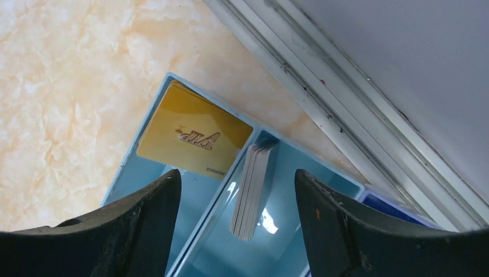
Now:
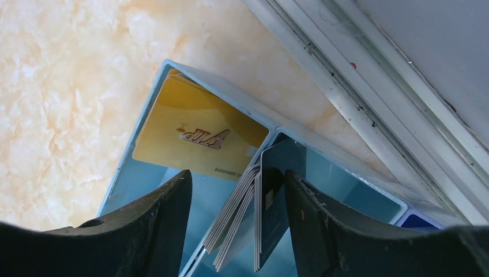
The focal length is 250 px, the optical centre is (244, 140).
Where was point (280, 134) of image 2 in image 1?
[262, 131]
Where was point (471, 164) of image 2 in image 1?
[426, 164]
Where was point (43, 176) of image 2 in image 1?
[36, 187]
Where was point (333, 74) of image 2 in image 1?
[305, 89]
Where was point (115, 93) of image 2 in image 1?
[113, 106]
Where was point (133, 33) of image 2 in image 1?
[132, 54]
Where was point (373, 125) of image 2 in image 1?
[341, 131]
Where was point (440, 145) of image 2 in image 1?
[398, 148]
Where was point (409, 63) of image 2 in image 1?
[368, 79]
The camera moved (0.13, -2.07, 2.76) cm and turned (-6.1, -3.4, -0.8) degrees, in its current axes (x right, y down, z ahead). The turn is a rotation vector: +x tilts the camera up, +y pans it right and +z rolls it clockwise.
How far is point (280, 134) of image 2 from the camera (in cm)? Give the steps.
Same point in image 1: (262, 131)
Lens distortion: small
Without the rotation = (262, 131) rotated by (6.1, 3.4, 0.8) degrees = (278, 104)
Parallax in y = 104 - 134 = -30 px
Pixels from centre = 104 - 140 = -36 px
Depth = (focal length * move down - pixels from centre * move ahead) / parallax = (250 * (-2.07) - (-36) * 2.76) / (-30) = (-517.5 - (-99.36)) / (-30) = -418.14 / (-30) = 13.9 cm
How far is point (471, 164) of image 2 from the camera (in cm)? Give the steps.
Same point in image 1: (426, 164)
Lens distortion: small
Without the rotation = (426, 164) rotated by (6.1, 3.4, 0.8) degrees = (449, 141)
Parallax in y = 141 - 164 = -23 px
Pixels from centre = 141 - 140 = 1 px
Depth = (focal length * move down - pixels from centre * move ahead) / parallax = (250 * (-2.07) - 1 * 2.76) / (-23) = (-517.5 - 2.76) / (-23) = -520.26 / (-23) = 22.6 cm
